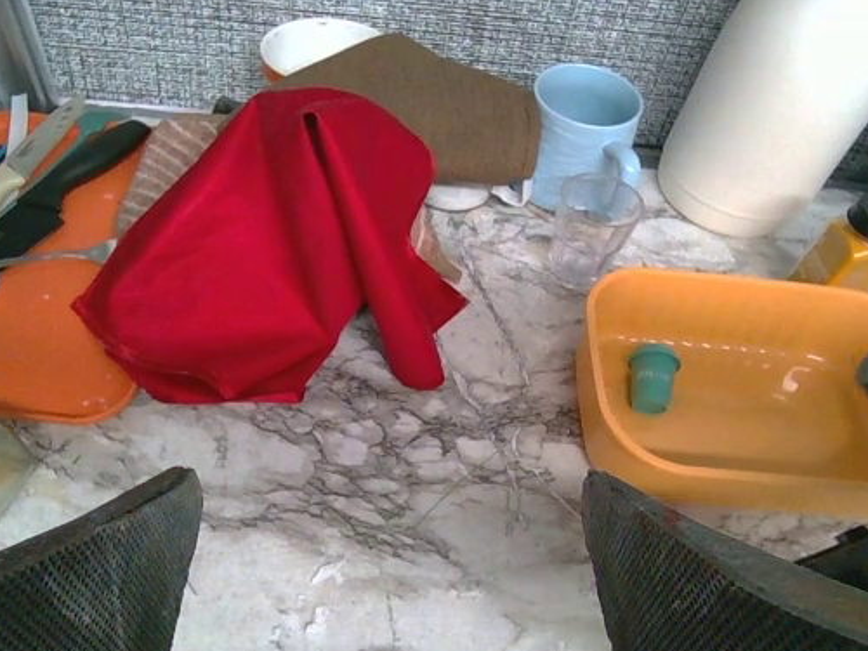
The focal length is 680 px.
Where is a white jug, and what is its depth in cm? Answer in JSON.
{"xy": [795, 87], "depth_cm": 49.1}
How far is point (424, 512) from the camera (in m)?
0.43
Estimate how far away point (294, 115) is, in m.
0.34
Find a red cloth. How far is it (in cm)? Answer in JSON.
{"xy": [266, 243], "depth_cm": 45.4}
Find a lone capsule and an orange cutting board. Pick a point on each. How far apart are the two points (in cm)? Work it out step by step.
Lone capsule: pixel (651, 375), depth ≈ 46.6 cm
Orange cutting board: pixel (16, 355), depth ≈ 46.5 cm
Offset across the image ≈ 43.7 cm
Depth offset = 46.6 - 46.5 = 0.1 cm
Straight-line distance = √(offset across the image² + depth offset²) = √(43.7² + 0.1²) = 43.7 cm
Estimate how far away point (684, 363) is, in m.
0.51
